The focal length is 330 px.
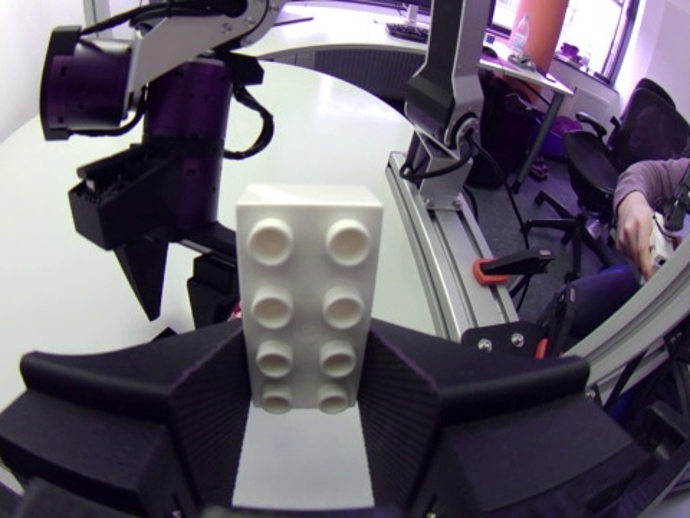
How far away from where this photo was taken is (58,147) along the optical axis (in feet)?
1.331

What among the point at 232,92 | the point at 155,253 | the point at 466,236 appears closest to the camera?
the point at 232,92

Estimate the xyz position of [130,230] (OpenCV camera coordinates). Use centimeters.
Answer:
(-11.1, -1.3, 14.3)

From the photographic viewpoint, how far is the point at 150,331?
0.262 metres

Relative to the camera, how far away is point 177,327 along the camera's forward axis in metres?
0.271

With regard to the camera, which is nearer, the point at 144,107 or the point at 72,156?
the point at 144,107

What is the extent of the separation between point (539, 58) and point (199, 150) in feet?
7.028

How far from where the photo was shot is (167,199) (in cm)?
16.3

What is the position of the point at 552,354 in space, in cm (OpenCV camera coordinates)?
(19.2, 8.9, 24.6)

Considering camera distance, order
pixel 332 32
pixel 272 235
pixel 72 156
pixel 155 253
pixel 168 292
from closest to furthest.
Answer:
pixel 272 235 < pixel 155 253 < pixel 168 292 < pixel 72 156 < pixel 332 32

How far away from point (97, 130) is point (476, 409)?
0.698ft

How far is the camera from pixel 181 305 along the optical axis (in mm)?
286

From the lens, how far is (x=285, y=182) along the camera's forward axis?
41.9 centimetres

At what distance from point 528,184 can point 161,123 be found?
210.4cm

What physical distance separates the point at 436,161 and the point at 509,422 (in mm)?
340

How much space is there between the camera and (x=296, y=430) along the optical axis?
23.8 centimetres

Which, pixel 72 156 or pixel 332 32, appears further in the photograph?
pixel 332 32

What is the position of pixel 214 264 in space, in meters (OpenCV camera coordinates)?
(-0.078, 0.004, 0.185)

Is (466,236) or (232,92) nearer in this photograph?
(232,92)

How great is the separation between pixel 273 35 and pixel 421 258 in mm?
1027

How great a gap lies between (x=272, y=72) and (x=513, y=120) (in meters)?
1.319

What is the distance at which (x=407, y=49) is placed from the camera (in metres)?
1.062

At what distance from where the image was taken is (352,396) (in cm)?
9.4
